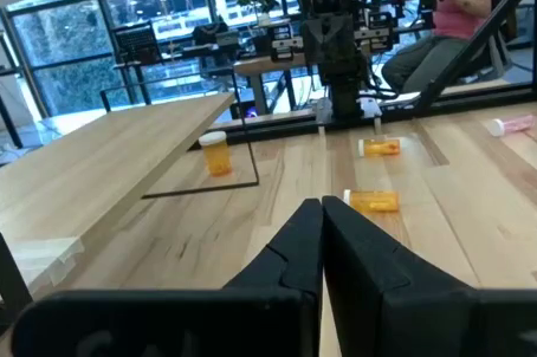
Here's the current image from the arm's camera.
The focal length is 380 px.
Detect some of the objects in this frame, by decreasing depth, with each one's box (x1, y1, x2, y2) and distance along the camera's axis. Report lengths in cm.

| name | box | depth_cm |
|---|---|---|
| black office chair | [193, 17, 239, 91] | 445.0 |
| black monitor | [112, 21, 162, 66] | 424.5 |
| pink bottle | [489, 115, 535, 137] | 58.6 |

